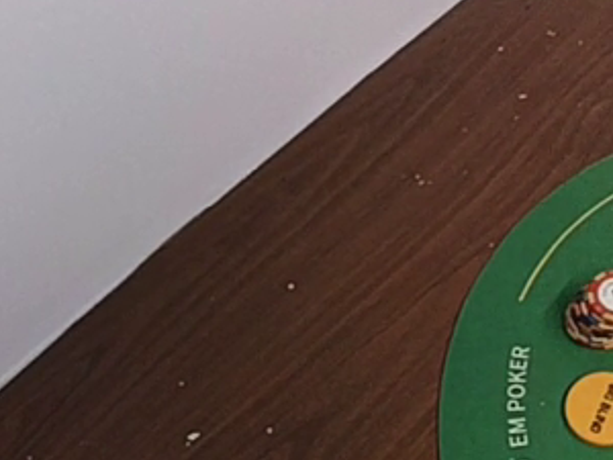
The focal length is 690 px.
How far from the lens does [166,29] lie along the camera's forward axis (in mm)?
537

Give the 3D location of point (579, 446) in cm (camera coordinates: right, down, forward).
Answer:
(16.2, 12.5, 37.1)

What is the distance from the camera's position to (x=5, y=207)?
1.633 feet

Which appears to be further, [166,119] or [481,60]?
[481,60]

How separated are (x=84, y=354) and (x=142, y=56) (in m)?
0.25

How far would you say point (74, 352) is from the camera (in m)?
0.54

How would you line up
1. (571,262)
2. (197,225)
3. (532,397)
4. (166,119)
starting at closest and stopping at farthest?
1. (532,397)
2. (571,262)
3. (166,119)
4. (197,225)

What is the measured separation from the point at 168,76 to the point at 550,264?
336 mm

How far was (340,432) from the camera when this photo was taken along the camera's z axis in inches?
16.77

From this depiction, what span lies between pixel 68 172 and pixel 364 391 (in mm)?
287

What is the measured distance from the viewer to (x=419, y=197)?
0.55m

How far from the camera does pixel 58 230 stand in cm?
53.7

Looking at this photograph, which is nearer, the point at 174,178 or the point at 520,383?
the point at 520,383

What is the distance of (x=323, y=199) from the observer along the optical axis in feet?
1.92

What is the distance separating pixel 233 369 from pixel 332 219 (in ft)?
0.50

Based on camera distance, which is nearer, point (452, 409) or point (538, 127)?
point (452, 409)

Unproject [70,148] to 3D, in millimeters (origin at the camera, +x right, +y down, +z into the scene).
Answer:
(-185, -66, 518)

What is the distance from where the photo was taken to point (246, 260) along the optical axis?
0.56 m

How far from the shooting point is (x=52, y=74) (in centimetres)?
48.5

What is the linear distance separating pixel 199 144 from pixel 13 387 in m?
0.27

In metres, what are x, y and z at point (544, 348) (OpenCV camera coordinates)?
(0.155, 0.075, 0.423)

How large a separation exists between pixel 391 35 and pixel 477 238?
296 millimetres

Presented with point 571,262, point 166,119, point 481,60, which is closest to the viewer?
point 571,262
